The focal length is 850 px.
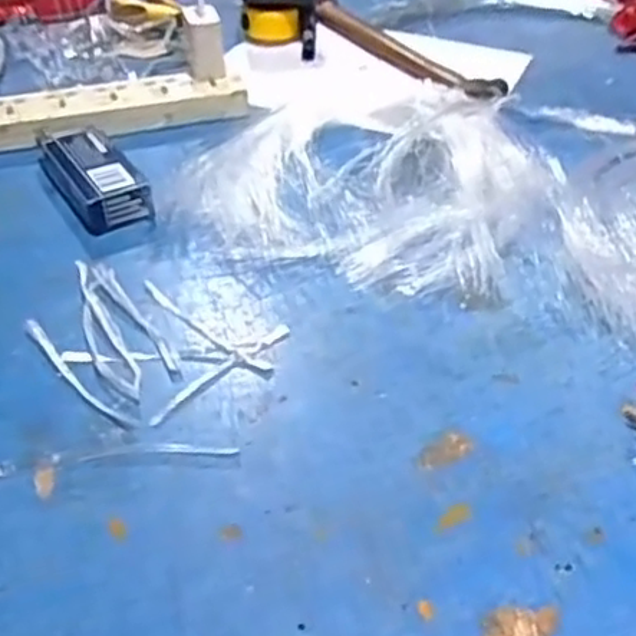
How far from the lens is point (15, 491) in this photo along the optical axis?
46.4 centimetres

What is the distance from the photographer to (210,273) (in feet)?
2.03

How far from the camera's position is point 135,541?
43.7 cm

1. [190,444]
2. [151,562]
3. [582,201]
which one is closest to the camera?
[151,562]

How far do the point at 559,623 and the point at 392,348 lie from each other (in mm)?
210

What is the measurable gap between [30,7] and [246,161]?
1.429 ft

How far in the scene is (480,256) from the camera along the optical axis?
614 millimetres

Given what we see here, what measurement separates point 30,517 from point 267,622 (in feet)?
0.48

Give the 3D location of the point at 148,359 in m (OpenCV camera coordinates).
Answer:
(-0.109, 0.027, 0.544)

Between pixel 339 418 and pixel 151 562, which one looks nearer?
pixel 151 562

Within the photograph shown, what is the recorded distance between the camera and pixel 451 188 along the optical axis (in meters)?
0.69

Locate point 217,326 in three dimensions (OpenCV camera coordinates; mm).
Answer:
(-68, 7, 575)

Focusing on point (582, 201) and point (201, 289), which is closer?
point (201, 289)

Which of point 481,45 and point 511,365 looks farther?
point 481,45

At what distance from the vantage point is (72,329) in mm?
567

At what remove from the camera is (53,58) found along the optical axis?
904 mm

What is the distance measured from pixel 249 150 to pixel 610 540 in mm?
435

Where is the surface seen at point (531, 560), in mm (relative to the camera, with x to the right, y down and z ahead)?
(110, 124, 425)

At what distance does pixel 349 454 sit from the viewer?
19.00 inches

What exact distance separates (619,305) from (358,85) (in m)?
0.39

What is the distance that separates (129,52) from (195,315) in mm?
445

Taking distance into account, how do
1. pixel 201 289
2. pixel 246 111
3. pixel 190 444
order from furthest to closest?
pixel 246 111, pixel 201 289, pixel 190 444

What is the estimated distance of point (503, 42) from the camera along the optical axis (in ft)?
3.08
